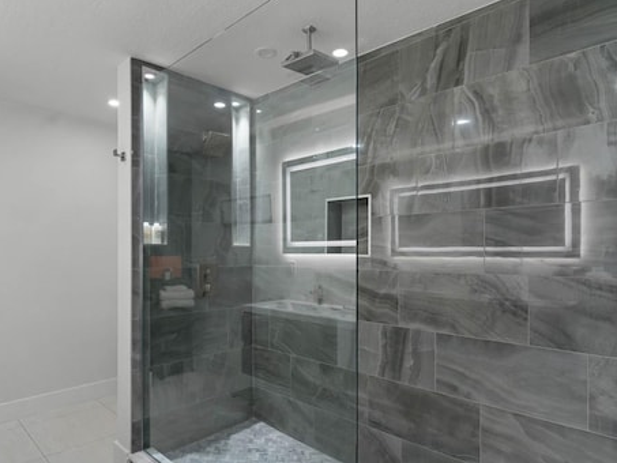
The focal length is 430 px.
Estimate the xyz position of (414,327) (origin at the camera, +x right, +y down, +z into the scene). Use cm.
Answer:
(56, 51, 233)

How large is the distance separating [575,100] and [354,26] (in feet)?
3.35

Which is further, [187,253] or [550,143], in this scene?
[187,253]

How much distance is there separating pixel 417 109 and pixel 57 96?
252 centimetres

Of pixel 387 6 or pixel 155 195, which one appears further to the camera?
pixel 155 195

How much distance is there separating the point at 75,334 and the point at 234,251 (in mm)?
2232

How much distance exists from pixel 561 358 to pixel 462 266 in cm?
56

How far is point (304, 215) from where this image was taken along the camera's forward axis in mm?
1727

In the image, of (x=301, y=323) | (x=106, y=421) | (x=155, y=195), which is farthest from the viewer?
(x=106, y=421)

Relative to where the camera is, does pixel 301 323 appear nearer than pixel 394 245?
Yes

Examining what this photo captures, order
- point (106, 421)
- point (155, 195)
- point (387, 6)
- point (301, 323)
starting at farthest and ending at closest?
point (106, 421) > point (155, 195) > point (387, 6) > point (301, 323)

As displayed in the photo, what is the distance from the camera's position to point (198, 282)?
7.50ft

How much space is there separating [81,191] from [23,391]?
1670mm

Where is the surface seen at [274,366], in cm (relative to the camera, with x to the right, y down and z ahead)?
(-16, 61, 189)

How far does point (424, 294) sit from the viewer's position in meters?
2.31

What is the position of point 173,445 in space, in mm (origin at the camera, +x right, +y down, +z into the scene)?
(-757, 1204, 2303)

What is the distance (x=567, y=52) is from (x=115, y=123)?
3.31 meters

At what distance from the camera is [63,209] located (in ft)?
11.2

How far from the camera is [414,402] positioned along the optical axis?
90.1 inches

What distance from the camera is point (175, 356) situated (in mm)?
2364

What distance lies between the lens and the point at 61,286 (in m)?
3.38

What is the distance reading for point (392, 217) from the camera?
8.04ft

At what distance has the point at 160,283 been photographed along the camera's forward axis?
2445 mm
